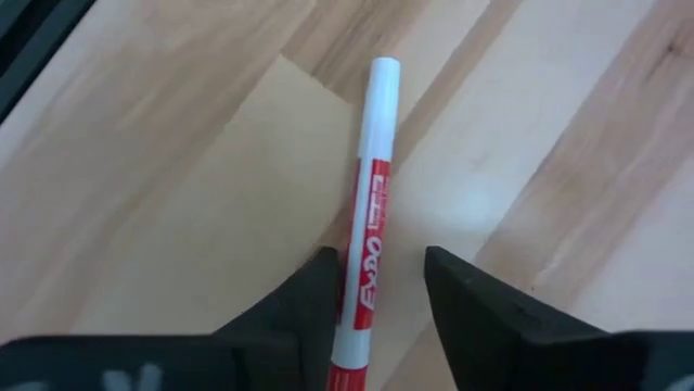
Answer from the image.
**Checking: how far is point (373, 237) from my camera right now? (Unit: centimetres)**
9.1 cm.

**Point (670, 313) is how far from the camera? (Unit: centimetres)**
10.5 cm.

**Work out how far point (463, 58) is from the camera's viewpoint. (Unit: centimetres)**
9.7 cm.

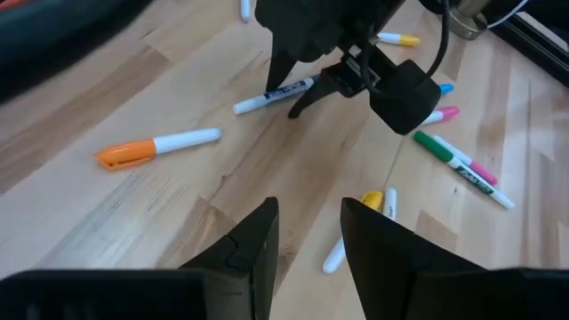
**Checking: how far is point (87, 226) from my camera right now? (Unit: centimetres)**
18.0 cm.

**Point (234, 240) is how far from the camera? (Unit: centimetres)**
7.1 cm.

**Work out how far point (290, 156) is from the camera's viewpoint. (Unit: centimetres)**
25.4 cm.

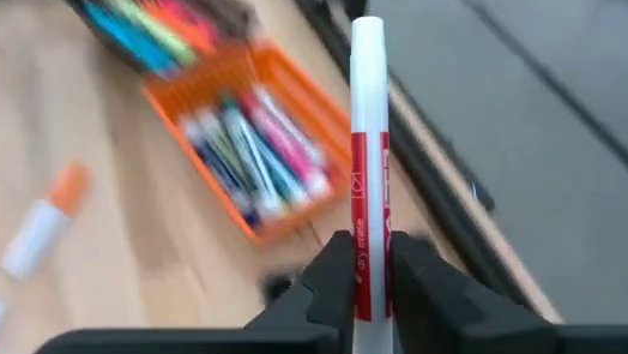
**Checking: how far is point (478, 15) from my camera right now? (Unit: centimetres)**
201.8 cm.

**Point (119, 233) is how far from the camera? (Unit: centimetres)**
29.2 cm.

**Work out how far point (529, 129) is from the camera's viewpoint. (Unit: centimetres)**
158.5 cm.

